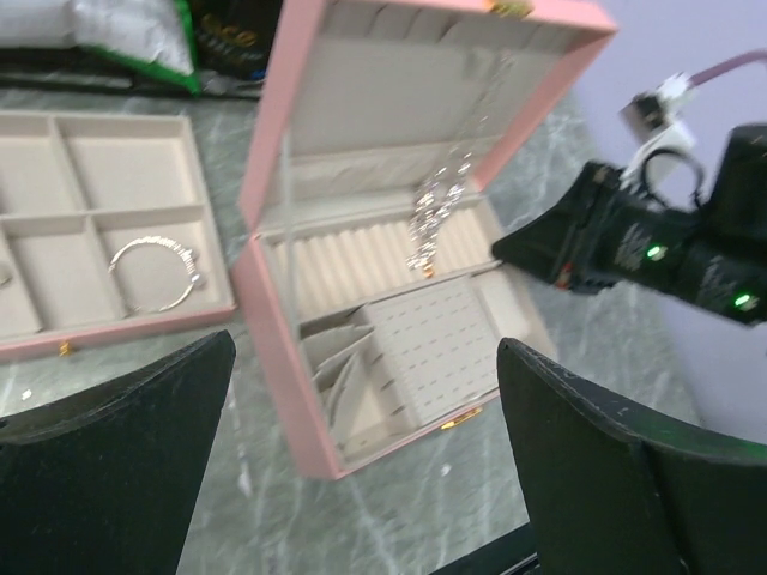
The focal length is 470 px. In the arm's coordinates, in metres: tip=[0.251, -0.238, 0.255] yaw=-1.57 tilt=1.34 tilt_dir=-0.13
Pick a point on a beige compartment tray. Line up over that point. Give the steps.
Beige compartment tray: at (94, 182)
Going straight down, the gripper lands at: (210, 428)
Gap right in the image ≈ -0.115 m
Gap up in the image ≈ 0.170 m
Image right, in the arm's axes = (cos(yaw), sin(yaw)) = (cos(-1.57), sin(-1.57)) = (0.001, -1.000)
Image up, in the arm's axes = (-sin(yaw), cos(yaw)) = (1.000, 0.001)
Move = gap right · image right + gap up · image up = -0.115 · (0.001, -1.000) + 0.170 · (1.000, 0.001) = (0.170, 0.115) m
Goal = tip + move = (0.251, -0.238) + (0.170, 0.115) = (0.421, -0.123) m
Length of the move = √(0.170² + 0.115²) = 0.205 m
Already lined up (within 0.02 m)? 0.205 ≥ 0.02, so no
